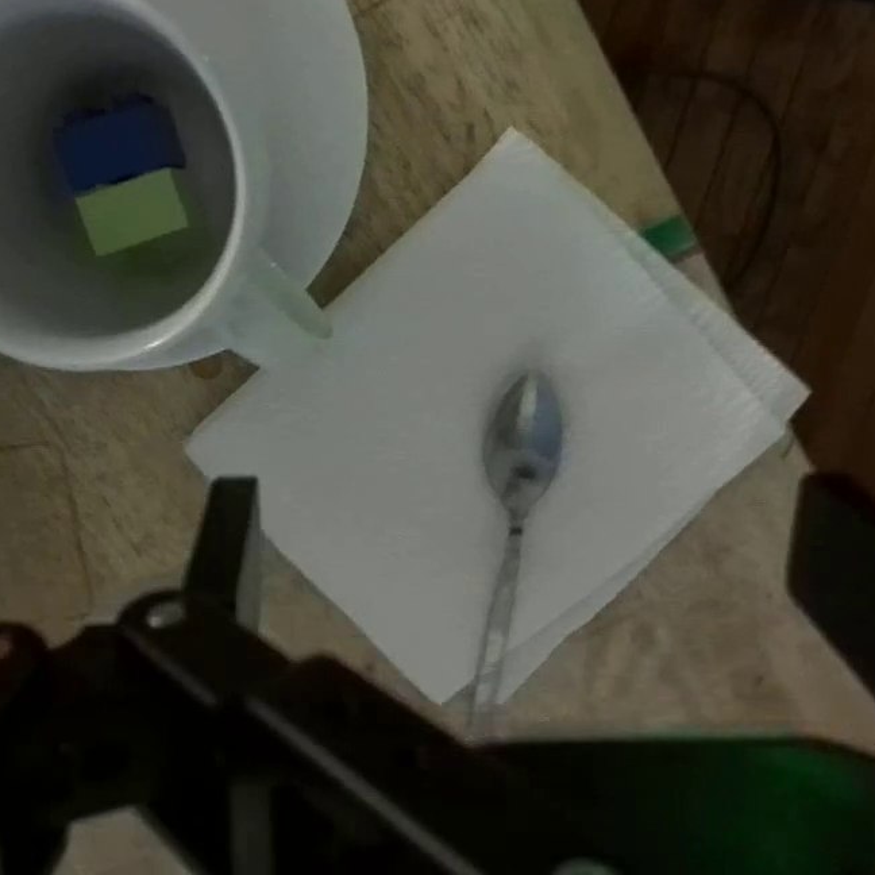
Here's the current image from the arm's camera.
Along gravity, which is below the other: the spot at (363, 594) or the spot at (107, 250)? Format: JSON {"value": "spot at (363, 594)"}
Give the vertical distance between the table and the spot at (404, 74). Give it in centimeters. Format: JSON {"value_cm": 0}
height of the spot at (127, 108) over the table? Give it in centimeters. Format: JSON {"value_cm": 4}
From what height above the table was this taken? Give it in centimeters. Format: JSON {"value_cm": 35}
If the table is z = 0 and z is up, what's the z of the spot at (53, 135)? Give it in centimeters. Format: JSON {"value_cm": 4}
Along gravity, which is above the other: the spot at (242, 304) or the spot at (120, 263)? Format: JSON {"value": "spot at (242, 304)"}
